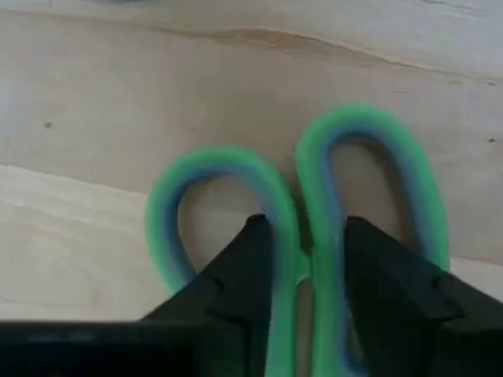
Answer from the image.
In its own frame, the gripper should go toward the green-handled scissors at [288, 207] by 0.2cm to the left and 0.8cm up.
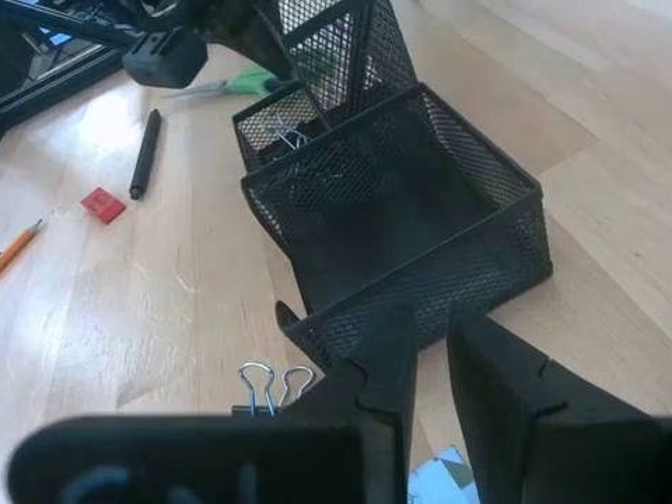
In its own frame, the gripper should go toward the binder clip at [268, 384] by 6.8cm to the left and 7.3cm down.
